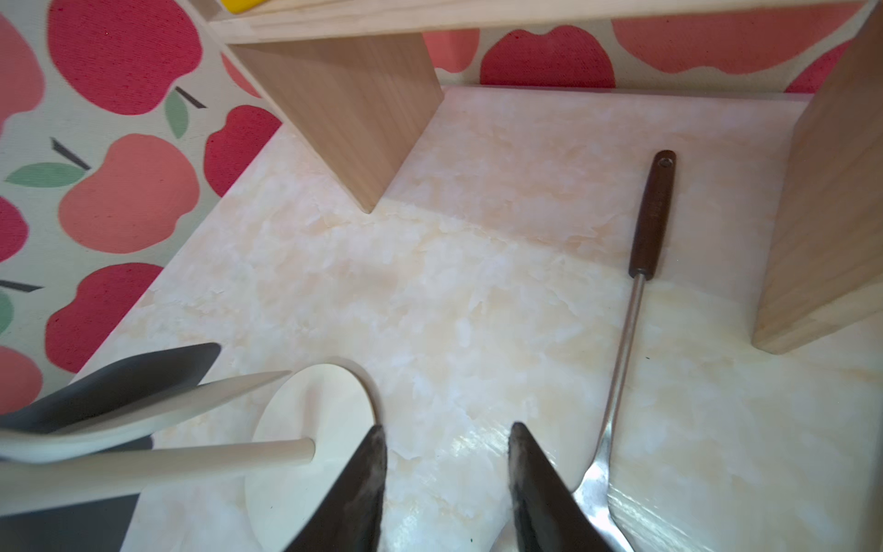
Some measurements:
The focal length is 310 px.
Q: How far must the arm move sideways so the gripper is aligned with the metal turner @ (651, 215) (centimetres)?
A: right: 16.7 centimetres
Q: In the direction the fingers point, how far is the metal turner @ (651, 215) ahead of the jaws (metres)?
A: approximately 0.181 metres
